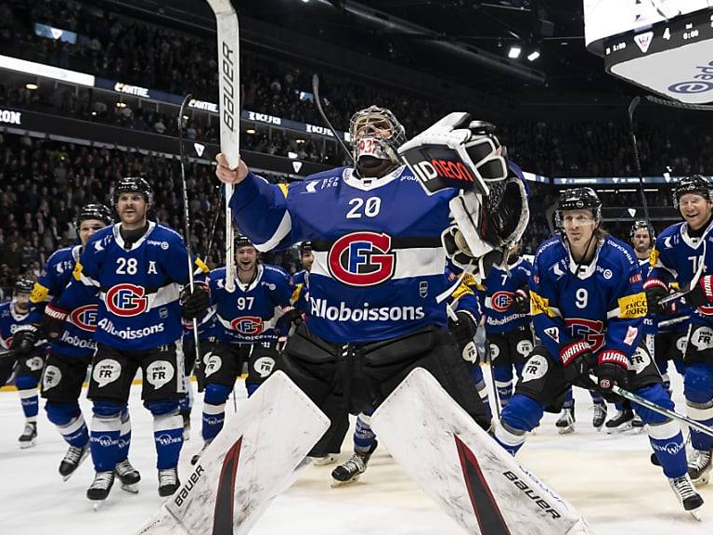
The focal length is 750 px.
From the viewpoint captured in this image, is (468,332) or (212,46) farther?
(212,46)

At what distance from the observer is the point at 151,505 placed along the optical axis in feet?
13.1

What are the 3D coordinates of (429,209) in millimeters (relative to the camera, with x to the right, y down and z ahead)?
(229, -182, 2358)

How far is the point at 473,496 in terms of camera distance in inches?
80.8

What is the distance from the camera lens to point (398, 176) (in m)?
2.44

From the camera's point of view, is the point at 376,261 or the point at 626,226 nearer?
the point at 376,261

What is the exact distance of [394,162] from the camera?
2566 mm

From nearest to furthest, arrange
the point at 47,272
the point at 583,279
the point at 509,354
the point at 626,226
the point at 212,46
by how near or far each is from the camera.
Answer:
the point at 583,279 < the point at 47,272 < the point at 509,354 < the point at 212,46 < the point at 626,226

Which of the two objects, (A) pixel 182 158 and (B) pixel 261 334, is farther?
(B) pixel 261 334

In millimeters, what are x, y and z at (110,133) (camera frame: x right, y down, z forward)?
(-5414, -2958, 16500)

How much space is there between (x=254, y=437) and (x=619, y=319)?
2.11m

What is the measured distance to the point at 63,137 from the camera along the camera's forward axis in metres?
15.7

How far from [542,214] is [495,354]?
21753mm

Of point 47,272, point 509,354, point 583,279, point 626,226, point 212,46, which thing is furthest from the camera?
point 626,226

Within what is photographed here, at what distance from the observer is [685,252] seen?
460 centimetres

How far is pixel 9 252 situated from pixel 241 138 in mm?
8435

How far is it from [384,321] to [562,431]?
15.1 ft

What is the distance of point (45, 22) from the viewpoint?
16.6m

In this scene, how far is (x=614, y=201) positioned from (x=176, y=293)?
26.1m

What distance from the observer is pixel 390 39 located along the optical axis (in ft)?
76.7

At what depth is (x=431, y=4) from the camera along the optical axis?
2027 cm

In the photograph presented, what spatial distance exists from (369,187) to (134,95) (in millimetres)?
16314

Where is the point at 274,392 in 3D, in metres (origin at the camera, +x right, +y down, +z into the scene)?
(-0.25, 0.38, 2.27)
